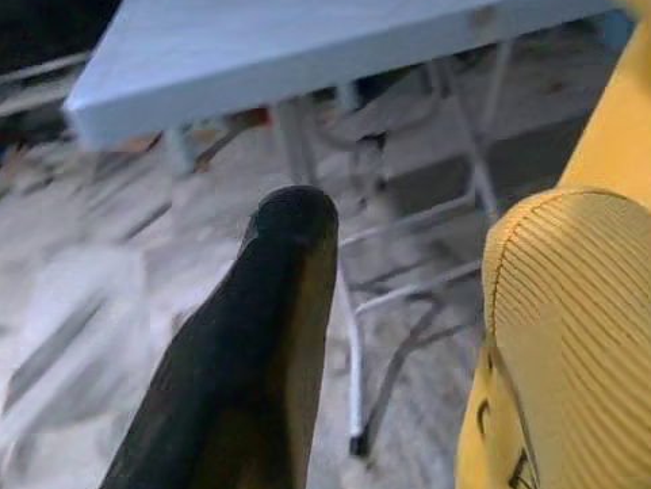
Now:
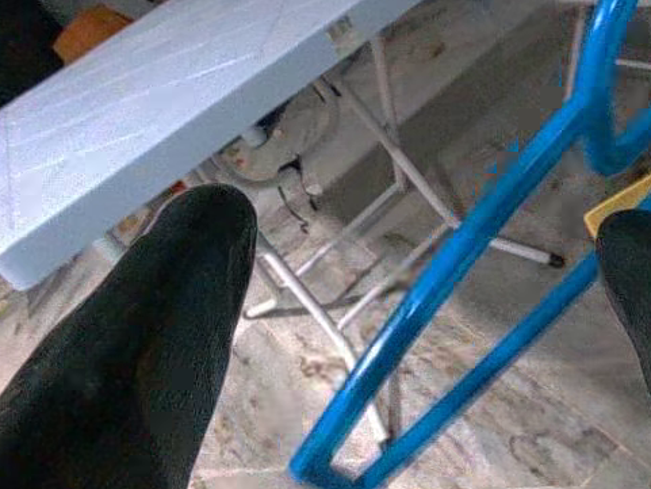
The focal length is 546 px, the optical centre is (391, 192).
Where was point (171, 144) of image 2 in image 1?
[275, 66]
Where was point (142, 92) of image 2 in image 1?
[268, 12]
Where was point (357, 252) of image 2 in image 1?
[403, 247]
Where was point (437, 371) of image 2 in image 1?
[433, 393]
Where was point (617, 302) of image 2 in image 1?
on the gripper
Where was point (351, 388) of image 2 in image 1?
moved
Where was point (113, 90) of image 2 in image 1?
[242, 1]
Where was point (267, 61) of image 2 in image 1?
[397, 23]
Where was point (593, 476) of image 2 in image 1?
out of view
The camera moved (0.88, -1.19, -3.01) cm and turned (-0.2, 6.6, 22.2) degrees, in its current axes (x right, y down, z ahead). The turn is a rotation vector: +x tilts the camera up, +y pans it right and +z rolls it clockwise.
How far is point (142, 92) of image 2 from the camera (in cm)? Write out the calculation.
Match in image 1: (268, 12)
Lens distortion: small
Corrected for the turn = (268, 12) rotated by (0.2, -6.6, -22.2) degrees = (138, 77)
Shift in y = 77 - 92 = -15 px
Pixels from centre = 77 - 192 = -115 px
Depth = (focal length * move down - pixels from centre * move ahead) / shift = (546 * (-1.19) - (-115) * (-3.01)) / (-15) = (-649.74 - 346.15) / (-15) = -995.89 / (-15) = 66.4 cm
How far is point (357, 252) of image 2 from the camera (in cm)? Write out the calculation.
Match in image 1: (403, 247)
Lens distortion: small
Corrected for the turn = (403, 247) rotated by (0.2, -6.6, -22.2) degrees = (361, 249)
Shift in x = 361 - 357 = 4 px, too small to triangulate
Depth ~ 131.9 cm
